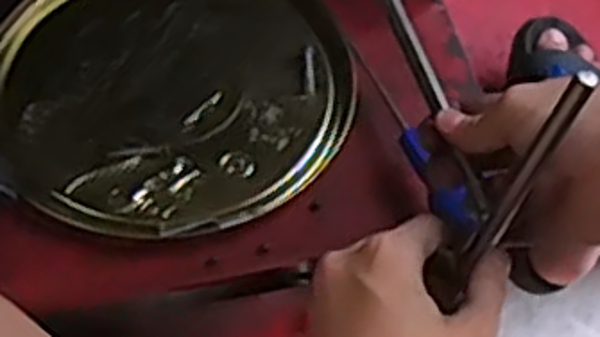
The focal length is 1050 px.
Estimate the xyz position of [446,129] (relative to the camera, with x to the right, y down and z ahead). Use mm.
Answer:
(71, -18, 504)

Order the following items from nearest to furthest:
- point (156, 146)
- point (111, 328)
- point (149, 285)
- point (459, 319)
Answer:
point (459, 319), point (149, 285), point (156, 146), point (111, 328)

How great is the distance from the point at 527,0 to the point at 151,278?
1.984 feet

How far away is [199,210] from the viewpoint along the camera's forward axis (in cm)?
71.4

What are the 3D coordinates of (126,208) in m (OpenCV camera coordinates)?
(-0.116, 0.027, 0.711)

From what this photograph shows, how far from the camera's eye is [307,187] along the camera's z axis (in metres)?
0.725

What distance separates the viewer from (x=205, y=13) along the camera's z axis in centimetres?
80.9

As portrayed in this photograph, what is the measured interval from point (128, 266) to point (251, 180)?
107 millimetres

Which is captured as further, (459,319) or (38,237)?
(38,237)

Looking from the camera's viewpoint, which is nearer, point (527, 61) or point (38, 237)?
point (38, 237)

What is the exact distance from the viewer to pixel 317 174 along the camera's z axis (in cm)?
73.3

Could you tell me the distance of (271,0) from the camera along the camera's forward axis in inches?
32.36

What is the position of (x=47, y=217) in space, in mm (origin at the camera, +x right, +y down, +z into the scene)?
(-166, 33, 704)

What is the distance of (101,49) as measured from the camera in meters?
0.797

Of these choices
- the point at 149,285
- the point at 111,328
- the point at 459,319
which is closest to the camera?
the point at 459,319

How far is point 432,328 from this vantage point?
42.1cm

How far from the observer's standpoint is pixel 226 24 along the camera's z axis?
806 mm

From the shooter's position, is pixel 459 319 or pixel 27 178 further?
pixel 27 178

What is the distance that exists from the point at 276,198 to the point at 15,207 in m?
0.173

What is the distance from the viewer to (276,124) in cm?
75.7

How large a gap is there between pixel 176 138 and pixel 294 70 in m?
0.102

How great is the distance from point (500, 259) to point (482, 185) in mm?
44

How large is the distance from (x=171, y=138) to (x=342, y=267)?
343 millimetres
